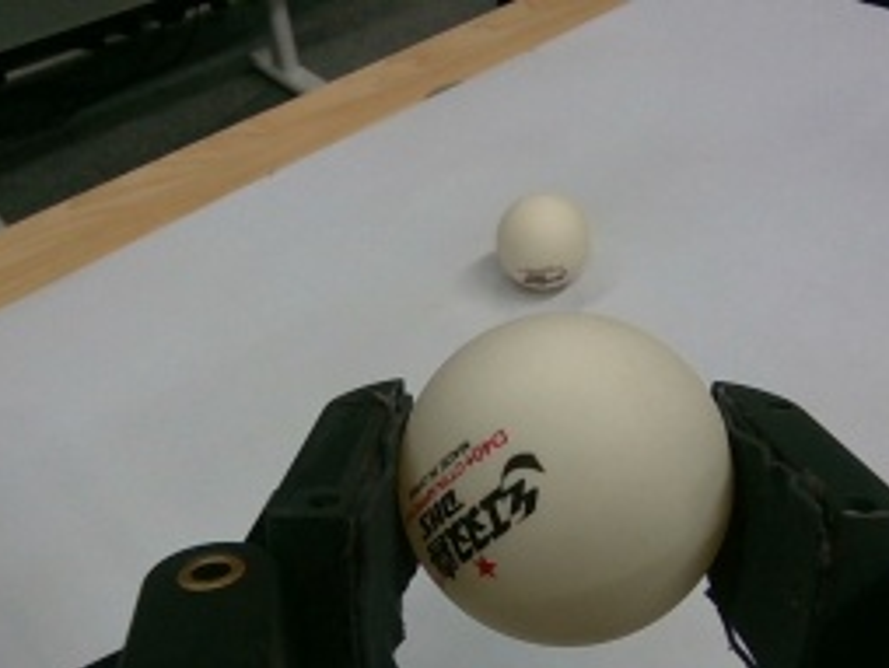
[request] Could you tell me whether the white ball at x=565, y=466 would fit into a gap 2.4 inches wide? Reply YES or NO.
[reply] YES.
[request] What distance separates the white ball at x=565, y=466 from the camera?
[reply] Depth: 2.7 inches.
